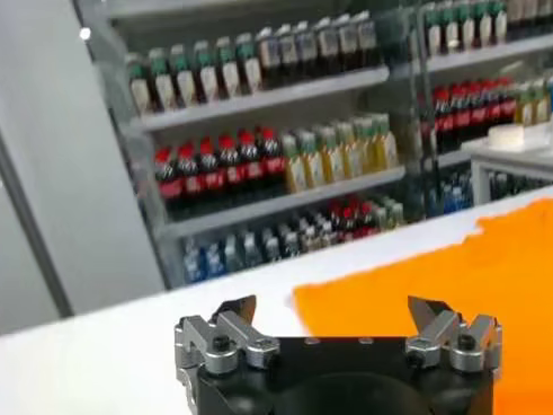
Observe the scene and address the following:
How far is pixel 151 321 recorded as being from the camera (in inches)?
20.80

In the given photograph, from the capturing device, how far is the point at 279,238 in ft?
4.632

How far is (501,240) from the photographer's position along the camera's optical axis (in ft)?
1.641

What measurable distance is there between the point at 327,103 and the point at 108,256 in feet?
4.057

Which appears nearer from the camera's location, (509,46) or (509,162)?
(509,162)

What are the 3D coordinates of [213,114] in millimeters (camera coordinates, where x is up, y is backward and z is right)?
(297, -1218, -198)

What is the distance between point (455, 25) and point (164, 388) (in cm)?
148.8

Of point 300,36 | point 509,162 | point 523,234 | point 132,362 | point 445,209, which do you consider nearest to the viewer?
point 132,362

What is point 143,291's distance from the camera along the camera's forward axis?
1880 millimetres

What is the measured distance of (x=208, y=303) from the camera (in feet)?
1.767

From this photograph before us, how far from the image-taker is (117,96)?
44.85 inches

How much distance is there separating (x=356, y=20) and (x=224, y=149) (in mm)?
638

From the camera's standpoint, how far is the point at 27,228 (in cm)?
173.7

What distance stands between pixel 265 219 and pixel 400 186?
55.9cm

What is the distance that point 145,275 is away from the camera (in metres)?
1.863

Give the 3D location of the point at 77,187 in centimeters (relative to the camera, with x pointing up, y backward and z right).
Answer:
(8.7, -173.4, -88.3)

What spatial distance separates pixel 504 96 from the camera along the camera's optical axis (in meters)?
1.398

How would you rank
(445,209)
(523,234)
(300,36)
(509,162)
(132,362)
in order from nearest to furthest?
(132,362), (523,234), (509,162), (300,36), (445,209)

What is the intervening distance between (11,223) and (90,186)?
37.0 cm

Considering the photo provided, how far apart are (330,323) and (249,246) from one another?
92.2cm

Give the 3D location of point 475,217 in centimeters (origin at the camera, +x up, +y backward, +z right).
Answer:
(-1.6, -60.7, 34.2)

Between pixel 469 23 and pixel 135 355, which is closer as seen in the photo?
pixel 135 355

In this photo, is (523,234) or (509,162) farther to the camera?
(509,162)
